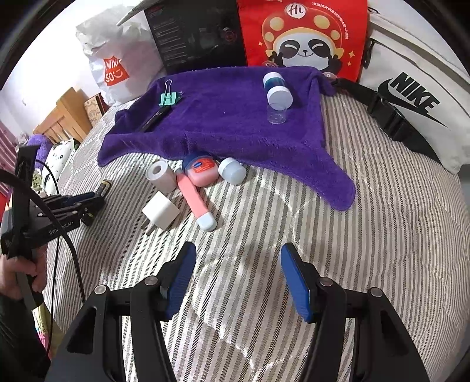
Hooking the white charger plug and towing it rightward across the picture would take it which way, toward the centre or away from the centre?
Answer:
Toward the centre
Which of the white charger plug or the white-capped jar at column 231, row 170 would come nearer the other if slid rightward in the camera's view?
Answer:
The white charger plug
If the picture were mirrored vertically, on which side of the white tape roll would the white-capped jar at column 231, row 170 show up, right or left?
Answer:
Right
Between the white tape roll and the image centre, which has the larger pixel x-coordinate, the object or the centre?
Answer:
The centre
